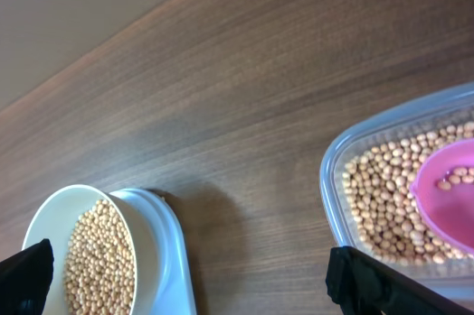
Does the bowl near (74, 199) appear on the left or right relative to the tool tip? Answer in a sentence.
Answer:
With respect to the fingers, the bowl near (74, 199) is located on the left.
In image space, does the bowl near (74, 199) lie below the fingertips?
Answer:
No.
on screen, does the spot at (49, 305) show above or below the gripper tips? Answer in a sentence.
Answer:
The spot at (49, 305) appears below the gripper tips in the frame.
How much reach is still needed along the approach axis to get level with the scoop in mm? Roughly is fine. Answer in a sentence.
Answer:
Along the tool axis, the scoop sits beyond the tool tip by 93 mm.
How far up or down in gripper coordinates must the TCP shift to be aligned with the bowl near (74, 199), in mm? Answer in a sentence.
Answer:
The gripper's vertical error to the bowl near (74, 199), expressed in its own frame, is 111 mm down.
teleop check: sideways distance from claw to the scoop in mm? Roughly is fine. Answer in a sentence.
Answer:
The side-to-side move that centers the gripper on the scoop is 176 mm right.
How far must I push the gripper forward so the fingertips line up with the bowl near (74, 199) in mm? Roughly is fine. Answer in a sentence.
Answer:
The fingertips would draw even with the bowl near (74, 199) after a forward move of 200 mm.
